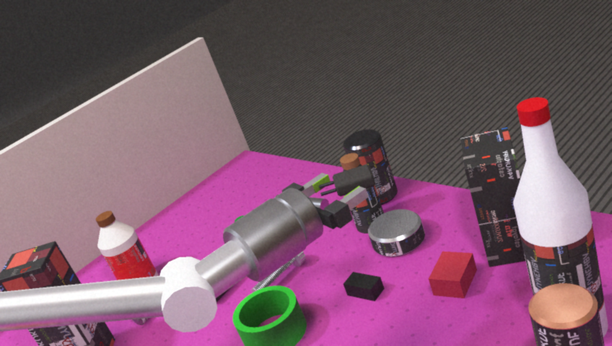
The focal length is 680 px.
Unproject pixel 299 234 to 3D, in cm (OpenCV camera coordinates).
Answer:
(-0.7, 6.7, 73.3)

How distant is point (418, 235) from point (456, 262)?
0.108 m

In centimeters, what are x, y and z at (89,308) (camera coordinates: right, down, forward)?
(-22.3, 14.0, 69.8)

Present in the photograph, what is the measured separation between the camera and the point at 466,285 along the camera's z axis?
921 millimetres

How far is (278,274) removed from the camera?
107.0cm

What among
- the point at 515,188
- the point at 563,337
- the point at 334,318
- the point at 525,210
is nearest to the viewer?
the point at 563,337

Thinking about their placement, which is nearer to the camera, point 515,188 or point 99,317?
point 99,317

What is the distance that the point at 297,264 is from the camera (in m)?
1.099

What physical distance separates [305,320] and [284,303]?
0.041 m

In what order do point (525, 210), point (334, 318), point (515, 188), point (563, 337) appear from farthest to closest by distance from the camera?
point (334, 318), point (515, 188), point (525, 210), point (563, 337)

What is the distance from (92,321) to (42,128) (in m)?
0.653

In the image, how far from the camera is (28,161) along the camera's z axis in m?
1.238

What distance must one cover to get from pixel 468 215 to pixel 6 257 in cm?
82.3

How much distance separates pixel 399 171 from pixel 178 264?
195.3 centimetres

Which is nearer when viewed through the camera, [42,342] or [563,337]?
[563,337]

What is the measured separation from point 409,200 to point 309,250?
0.635 feet

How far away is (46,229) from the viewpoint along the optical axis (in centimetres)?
127.8

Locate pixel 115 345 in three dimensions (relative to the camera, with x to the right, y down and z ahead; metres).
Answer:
(-0.303, 0.275, 1.079)

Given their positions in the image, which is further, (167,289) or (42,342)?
(42,342)

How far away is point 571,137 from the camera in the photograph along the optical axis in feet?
7.896

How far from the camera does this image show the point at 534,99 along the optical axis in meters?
0.687

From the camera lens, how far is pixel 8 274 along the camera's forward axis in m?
0.955

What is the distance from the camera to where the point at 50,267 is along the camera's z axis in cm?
96.7
